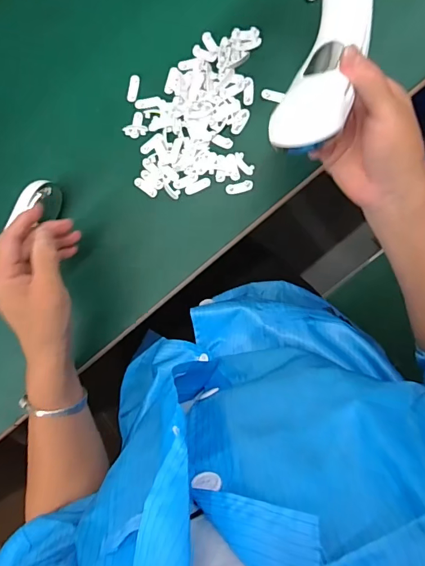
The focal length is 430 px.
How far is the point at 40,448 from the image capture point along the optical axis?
422 millimetres

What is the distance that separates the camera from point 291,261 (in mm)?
1231

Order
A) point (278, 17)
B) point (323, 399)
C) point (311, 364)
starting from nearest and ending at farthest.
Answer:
point (323, 399)
point (311, 364)
point (278, 17)

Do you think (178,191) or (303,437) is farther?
(178,191)

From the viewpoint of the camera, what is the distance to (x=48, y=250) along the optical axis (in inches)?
14.82

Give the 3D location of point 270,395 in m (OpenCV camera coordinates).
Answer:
(0.047, 0.092, 0.351)

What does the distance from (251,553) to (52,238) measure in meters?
0.29

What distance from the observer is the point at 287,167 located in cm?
43.7

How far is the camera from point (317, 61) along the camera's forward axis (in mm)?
343

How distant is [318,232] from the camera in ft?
4.00

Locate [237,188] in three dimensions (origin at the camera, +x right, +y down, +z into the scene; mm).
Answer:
(26, -100, 444)

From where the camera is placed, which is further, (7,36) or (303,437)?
(7,36)

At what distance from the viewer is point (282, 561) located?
21.5 centimetres

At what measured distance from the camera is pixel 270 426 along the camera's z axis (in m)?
0.32

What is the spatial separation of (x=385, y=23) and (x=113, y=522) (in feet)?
1.67

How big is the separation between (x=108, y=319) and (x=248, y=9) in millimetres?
366

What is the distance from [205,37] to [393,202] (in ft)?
0.88

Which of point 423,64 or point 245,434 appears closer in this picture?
point 245,434

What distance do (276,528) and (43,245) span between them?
11.35 inches

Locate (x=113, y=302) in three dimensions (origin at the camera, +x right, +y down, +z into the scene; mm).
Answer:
(-112, 22, 478)

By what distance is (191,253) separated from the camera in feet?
1.49

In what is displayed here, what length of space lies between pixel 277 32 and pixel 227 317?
31.0 cm

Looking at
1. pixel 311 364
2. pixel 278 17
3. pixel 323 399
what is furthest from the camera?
pixel 278 17
